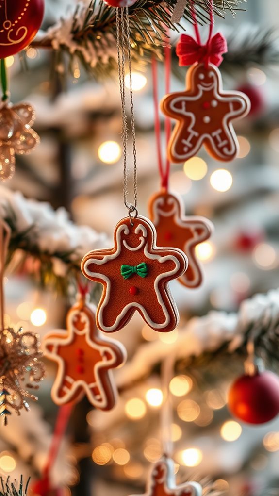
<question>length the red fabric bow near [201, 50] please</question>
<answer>About 1.6 inches</answer>
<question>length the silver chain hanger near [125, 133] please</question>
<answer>About 6.2 inches</answer>
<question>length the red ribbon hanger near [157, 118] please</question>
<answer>About 4.9 inches</answer>
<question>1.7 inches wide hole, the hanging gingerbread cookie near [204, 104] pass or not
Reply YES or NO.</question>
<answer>NO</answer>
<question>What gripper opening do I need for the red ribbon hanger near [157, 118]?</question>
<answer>About 0.5 inches</answer>
